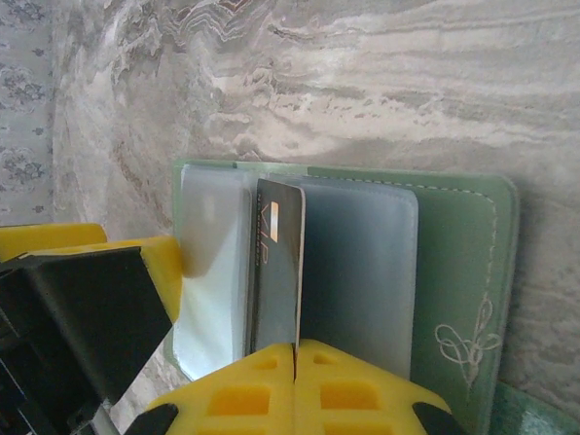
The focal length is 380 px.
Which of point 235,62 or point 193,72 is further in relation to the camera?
point 193,72

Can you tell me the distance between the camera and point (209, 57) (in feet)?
0.56

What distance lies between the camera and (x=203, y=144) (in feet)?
0.58

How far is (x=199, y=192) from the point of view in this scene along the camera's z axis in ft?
0.51

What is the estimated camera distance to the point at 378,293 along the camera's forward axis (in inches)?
3.50

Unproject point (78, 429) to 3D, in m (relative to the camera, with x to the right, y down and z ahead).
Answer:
(-0.074, 0.074, 0.131)

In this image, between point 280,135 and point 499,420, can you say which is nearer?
point 499,420

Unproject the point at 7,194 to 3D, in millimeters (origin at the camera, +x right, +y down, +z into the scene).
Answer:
(-406, -34, 541)

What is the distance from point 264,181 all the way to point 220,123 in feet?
0.19

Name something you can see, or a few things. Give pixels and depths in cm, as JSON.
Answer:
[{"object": "pale-green card holder", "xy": [454, 267], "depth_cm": 8.2}, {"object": "black credit card", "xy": [277, 267], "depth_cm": 10.2}]

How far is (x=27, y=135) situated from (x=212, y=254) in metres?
0.55

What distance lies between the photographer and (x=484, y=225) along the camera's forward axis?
0.253 ft

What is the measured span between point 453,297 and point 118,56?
290 mm

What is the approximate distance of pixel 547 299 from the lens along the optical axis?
0.230 ft

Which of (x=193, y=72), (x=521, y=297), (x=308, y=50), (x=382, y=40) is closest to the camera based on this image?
(x=521, y=297)

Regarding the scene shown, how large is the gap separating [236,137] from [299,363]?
10.0 centimetres

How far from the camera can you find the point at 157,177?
222mm

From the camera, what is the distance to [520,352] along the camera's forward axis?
0.07m
